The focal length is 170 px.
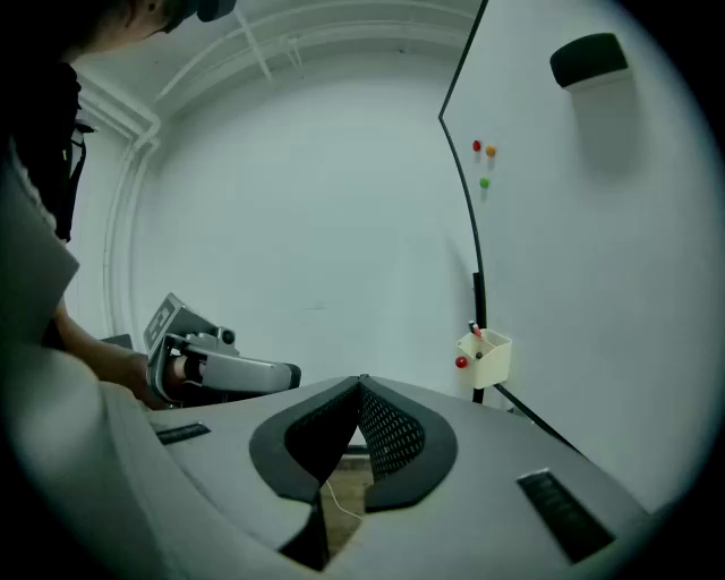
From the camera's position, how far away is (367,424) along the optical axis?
0.288 ft

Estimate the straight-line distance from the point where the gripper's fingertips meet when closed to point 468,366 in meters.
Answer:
0.395

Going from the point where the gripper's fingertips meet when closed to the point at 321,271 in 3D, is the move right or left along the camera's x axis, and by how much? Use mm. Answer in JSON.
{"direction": "left", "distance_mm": 201}

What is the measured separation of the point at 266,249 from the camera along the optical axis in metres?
0.815

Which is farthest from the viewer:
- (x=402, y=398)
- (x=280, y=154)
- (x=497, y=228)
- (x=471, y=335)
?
(x=280, y=154)

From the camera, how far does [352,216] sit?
32.15 inches

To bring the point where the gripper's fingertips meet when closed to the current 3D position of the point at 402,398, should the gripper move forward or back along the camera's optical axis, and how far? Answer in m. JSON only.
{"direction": "back", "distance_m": 0.033}

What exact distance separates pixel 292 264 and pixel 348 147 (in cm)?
73.8

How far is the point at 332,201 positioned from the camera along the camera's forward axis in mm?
815

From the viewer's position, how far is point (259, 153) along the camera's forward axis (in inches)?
31.71

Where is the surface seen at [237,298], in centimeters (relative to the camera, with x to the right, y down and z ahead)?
(-69.8, 4.6, 81.8)

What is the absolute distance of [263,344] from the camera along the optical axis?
0.821 m

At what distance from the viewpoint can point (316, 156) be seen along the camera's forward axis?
31.89 inches

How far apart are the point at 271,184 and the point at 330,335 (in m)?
0.906

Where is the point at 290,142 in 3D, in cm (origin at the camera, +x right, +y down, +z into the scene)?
(-44.9, -91.0, 80.6)

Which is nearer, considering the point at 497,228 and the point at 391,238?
the point at 497,228

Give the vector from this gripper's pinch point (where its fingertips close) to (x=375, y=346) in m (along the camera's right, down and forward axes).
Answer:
(0.066, 0.227, 0.719)

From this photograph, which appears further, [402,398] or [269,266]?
[269,266]

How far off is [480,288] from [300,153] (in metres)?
1.125

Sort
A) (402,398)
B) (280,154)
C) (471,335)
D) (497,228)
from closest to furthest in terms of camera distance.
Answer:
1. (402,398)
2. (497,228)
3. (471,335)
4. (280,154)

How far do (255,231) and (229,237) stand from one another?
18.5cm

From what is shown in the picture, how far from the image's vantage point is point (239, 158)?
31.64 inches

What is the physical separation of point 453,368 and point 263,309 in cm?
107.6

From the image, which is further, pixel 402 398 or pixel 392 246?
pixel 392 246

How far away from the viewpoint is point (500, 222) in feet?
1.026

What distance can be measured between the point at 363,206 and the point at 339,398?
0.879m

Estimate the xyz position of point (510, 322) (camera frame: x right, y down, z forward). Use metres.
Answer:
(0.341, 0.075, 0.322)
